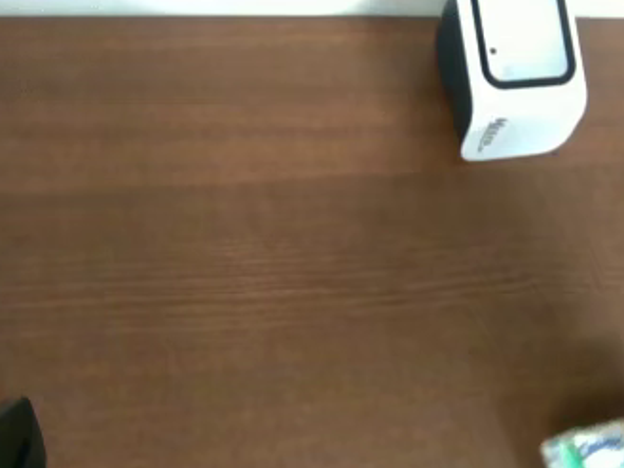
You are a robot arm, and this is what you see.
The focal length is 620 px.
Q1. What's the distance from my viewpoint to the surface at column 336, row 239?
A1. 43.9 centimeters.

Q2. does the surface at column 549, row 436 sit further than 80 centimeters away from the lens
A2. No.

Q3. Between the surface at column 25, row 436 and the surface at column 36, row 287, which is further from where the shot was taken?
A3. The surface at column 36, row 287.

